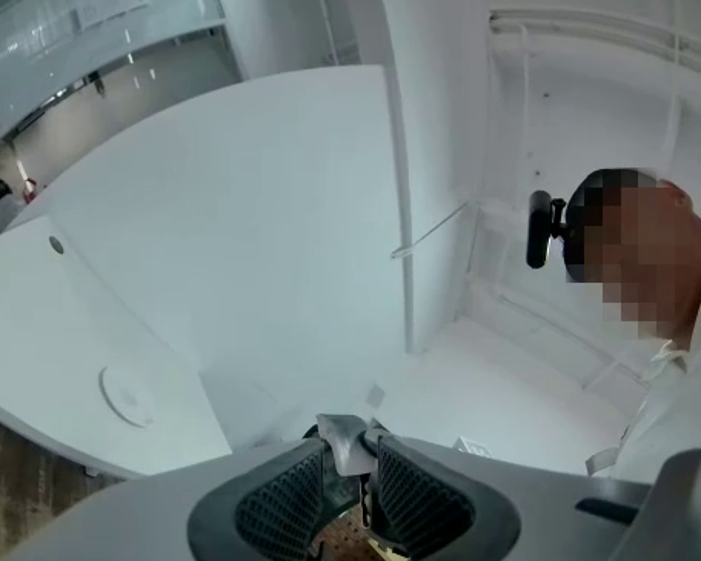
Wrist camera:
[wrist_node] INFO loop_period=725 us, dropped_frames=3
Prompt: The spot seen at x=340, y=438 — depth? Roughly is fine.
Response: about 22 centimetres

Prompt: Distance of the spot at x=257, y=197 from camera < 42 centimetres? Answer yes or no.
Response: no

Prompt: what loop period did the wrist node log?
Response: 725 us

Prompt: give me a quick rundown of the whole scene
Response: Wide, distorted view from a gripper, with its two dark ridged jaws at the bottom centre. Most of the frame is white panels and a white ceiling with pipes along it. A person with a blurred face and a black device on their head is on the right, and a bit of wood-look floor shows at lower left.

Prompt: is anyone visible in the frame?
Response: Yes, there's a person at the right edge.

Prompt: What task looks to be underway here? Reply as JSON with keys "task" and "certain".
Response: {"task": "gripper jaws closed on or near a small item, exact job unclear", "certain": false}

